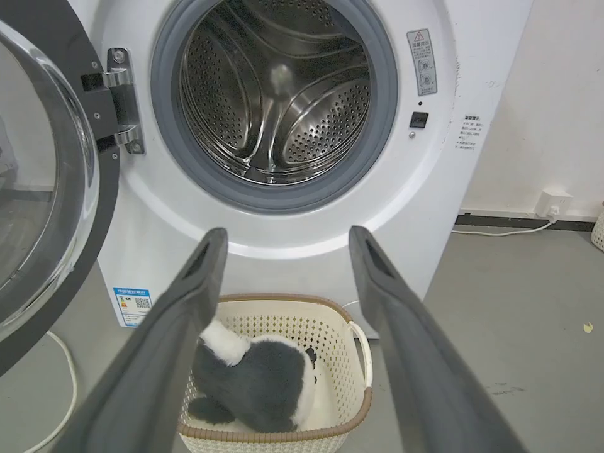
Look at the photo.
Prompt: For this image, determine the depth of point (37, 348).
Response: 60.6 cm

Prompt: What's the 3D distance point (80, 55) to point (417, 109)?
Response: 42.3 cm

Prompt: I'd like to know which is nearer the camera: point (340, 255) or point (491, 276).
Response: point (340, 255)

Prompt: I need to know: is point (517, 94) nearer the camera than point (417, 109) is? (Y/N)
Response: N

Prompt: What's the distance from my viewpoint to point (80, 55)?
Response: 32.1 cm

